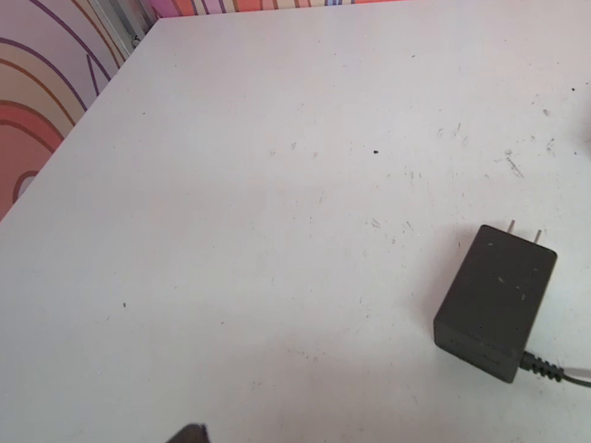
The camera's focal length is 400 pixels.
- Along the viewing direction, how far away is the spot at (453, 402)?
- 14.9 cm
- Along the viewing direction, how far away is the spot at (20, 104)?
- 38.0 cm
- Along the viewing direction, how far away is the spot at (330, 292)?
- 19.7 cm
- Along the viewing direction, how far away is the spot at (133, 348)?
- 21.3 cm
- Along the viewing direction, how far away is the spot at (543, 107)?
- 22.7 cm
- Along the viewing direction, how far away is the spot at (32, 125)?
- 38.8 cm
